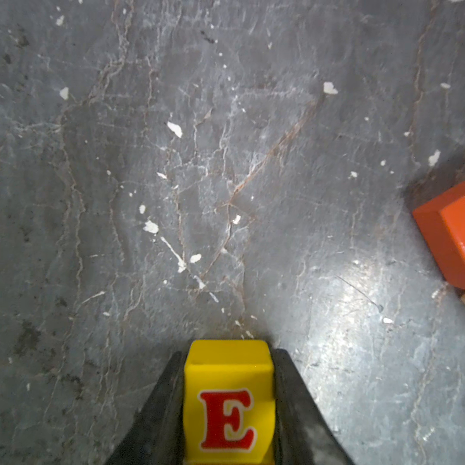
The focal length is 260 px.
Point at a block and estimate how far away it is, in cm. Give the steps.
Position in the image: (229, 398)
Edges: (184, 402), (274, 402)
Apparent span = 274 - 184 = 90 px
Actual span ~ 2.7 cm
Distance = focal length * actual span / apparent span = 260 * 2.7 / 90 = 7.8 cm
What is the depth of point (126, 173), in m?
0.098
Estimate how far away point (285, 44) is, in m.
0.099
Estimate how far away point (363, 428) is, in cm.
9.8
